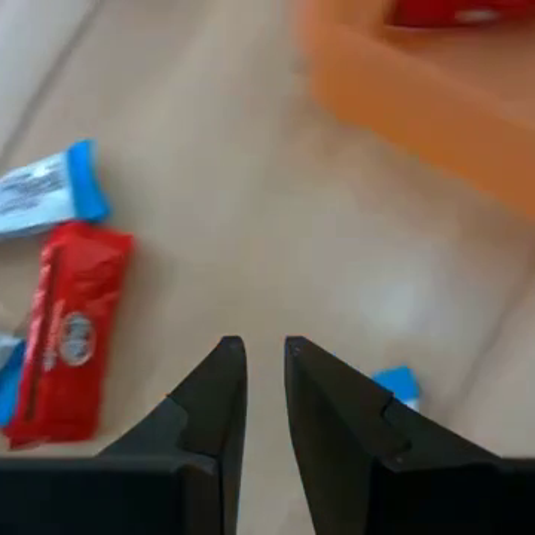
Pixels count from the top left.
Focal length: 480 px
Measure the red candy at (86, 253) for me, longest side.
83mm

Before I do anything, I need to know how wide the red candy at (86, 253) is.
30mm

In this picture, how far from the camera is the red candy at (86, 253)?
186mm

